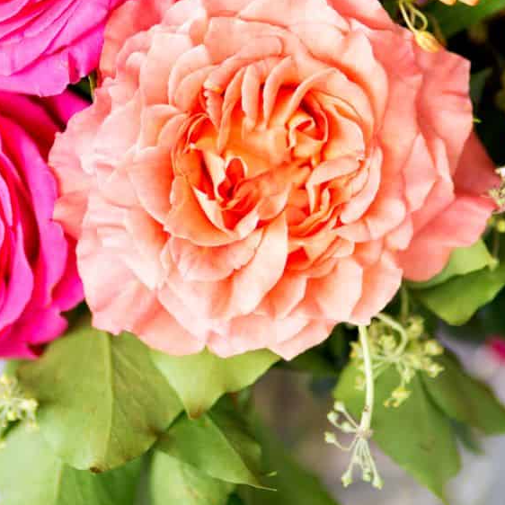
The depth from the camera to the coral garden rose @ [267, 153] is 16.0 in.
